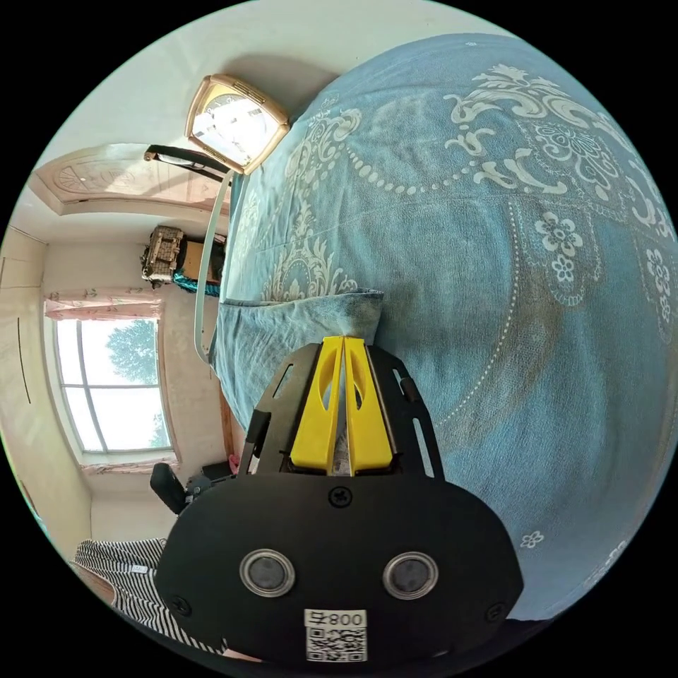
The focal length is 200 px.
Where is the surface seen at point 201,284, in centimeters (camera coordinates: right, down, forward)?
(-66.4, -28.5, 78.0)

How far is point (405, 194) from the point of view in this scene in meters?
0.189

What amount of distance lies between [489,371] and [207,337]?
3.694 meters

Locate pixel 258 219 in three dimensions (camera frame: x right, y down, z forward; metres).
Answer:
(-0.269, -0.402, 0.535)

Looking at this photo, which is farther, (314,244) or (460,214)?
(314,244)

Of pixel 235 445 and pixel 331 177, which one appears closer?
pixel 331 177

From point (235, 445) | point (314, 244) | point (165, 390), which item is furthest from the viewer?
point (235, 445)

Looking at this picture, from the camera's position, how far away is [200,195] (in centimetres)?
117.2

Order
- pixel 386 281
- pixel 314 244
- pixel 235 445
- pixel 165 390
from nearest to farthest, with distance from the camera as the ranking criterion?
pixel 386 281
pixel 314 244
pixel 165 390
pixel 235 445

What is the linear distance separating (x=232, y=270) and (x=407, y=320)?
786 mm

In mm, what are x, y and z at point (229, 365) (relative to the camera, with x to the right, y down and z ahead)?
(-278, 53, 448)

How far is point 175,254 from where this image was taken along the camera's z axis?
1.639 m

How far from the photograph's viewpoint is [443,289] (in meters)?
0.170

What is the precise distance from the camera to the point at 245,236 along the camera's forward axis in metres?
0.619

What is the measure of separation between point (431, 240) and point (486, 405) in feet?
0.542

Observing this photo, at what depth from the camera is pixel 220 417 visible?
338.8 cm

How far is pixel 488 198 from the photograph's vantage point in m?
0.124

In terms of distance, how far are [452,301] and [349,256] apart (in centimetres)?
15.4

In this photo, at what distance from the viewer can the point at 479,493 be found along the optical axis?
12.7 centimetres

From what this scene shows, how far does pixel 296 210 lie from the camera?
361mm

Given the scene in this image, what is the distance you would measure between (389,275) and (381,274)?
11 mm

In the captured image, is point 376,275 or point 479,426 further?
point 376,275

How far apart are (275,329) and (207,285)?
2.602 meters
